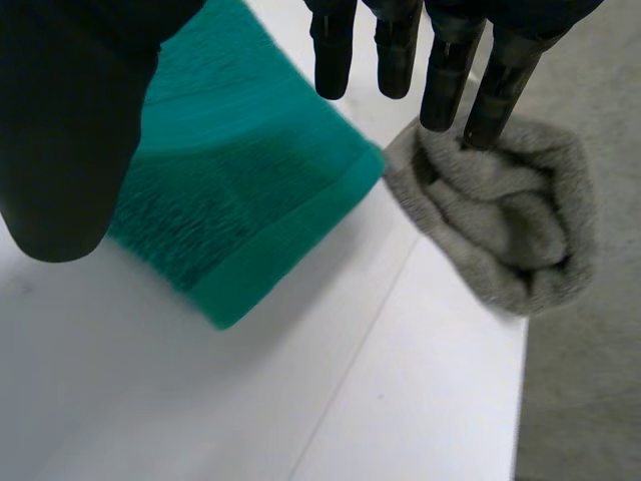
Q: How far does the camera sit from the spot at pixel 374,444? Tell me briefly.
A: The spot at pixel 374,444 has a depth from the camera of 18.6 cm.
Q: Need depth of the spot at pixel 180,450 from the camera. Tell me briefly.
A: In this image, the depth of the spot at pixel 180,450 is roughly 13.8 cm.
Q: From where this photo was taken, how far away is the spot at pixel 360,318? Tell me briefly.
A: The depth of the spot at pixel 360,318 is 21.7 cm.
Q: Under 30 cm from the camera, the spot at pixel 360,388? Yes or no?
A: Yes
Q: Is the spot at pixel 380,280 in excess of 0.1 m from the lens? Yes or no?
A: Yes
